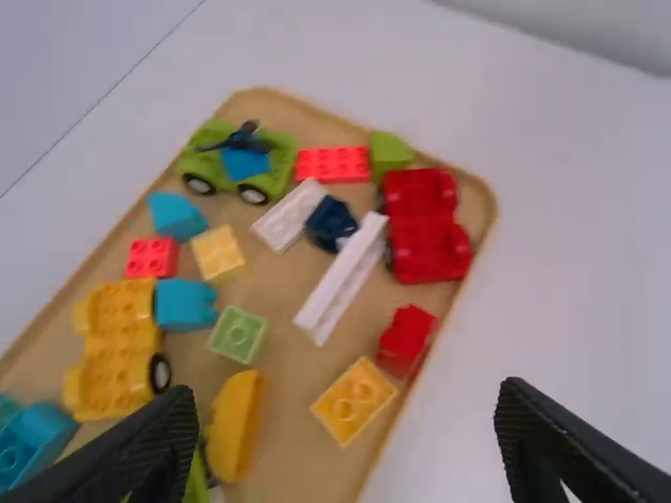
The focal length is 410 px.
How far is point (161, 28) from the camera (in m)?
0.430
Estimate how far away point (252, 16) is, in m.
0.457
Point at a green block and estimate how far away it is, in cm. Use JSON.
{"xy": [239, 335], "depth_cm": 28.7}
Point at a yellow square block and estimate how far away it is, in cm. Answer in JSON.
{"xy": [355, 400], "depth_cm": 26.3}
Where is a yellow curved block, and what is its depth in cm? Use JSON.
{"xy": [236, 422], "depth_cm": 25.1}
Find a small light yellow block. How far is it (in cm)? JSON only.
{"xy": [217, 253], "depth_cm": 31.4}
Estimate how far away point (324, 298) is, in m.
0.272
